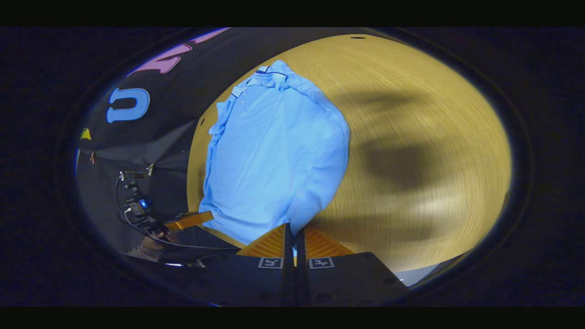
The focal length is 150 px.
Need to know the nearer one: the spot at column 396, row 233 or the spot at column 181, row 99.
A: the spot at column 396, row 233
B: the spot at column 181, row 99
A
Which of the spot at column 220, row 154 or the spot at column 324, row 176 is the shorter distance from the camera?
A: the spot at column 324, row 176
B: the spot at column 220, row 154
A
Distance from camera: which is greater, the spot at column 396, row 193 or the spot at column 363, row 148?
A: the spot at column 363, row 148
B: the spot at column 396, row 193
A
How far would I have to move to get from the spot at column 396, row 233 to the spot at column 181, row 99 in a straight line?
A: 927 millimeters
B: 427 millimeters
A
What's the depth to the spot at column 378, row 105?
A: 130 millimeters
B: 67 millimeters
A
